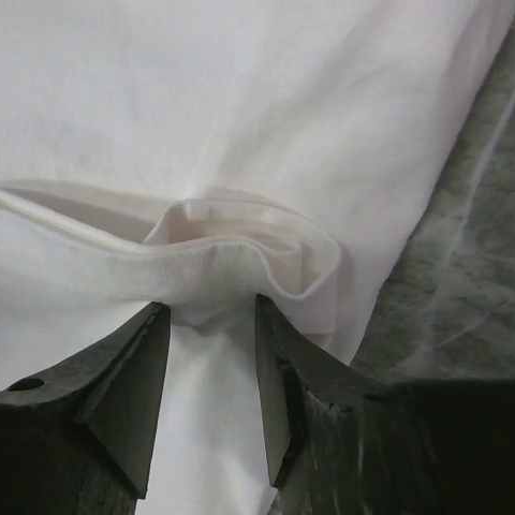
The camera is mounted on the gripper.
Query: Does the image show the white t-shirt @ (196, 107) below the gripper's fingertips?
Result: no
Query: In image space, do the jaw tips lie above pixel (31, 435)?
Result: yes
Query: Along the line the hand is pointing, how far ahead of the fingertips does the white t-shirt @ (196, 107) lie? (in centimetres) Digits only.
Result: 4.2
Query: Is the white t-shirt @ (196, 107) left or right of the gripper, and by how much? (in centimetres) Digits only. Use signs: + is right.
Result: -0.5
